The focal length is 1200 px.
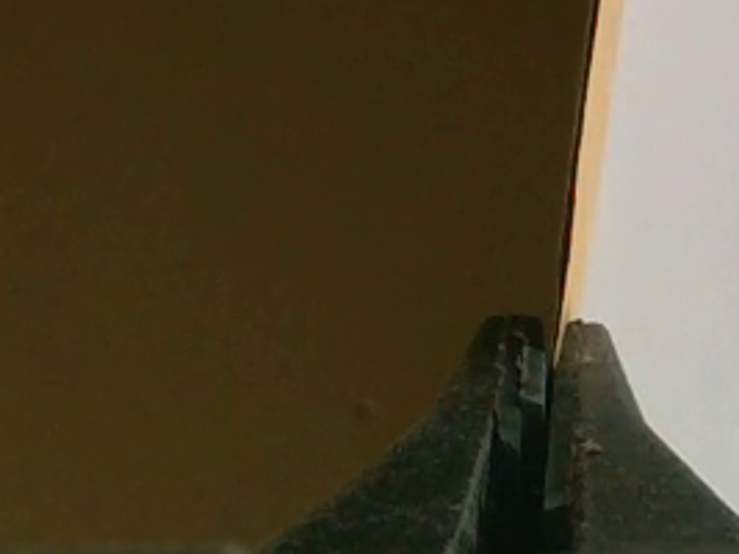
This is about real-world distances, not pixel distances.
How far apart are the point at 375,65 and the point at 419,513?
0.403ft

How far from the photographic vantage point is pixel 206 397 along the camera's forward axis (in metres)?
0.209

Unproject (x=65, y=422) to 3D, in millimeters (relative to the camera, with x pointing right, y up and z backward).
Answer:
(-50, -24, -217)

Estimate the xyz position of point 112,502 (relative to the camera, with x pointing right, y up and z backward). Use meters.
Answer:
(-0.042, -0.037, -0.215)

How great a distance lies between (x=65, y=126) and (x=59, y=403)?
4.7 centimetres

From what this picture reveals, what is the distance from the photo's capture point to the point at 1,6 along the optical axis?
0.217 m

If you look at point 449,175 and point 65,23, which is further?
point 65,23

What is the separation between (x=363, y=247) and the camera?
0.654ft

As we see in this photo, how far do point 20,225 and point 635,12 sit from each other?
1.420ft

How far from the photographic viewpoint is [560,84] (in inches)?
7.28

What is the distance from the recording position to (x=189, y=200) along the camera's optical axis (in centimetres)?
20.9

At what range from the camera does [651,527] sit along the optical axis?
0.081 m

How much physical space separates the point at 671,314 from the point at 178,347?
427mm

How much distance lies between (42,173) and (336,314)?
5.7cm

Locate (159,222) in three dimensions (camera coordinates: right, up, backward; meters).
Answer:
(-0.034, 0.009, -0.211)

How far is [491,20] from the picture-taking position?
19.0 centimetres

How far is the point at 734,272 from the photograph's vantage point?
1.914 feet

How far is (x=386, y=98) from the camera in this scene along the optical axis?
19.7 cm

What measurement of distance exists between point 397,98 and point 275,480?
6.6cm
